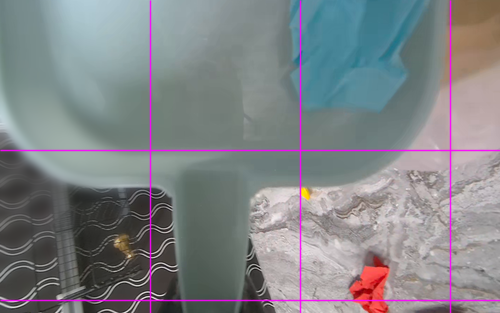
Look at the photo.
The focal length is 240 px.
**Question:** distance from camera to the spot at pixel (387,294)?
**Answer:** 14.6 in.

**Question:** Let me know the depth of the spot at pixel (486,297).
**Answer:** 11.6 in.

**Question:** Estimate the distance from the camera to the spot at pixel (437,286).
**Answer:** 12.8 in.

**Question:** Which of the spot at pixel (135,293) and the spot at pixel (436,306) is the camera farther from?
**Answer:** The spot at pixel (135,293).

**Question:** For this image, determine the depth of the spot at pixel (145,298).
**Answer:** 18.3 in.

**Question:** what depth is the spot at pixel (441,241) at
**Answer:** 12.5 in.

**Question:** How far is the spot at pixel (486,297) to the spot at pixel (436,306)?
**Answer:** 2.1 in.

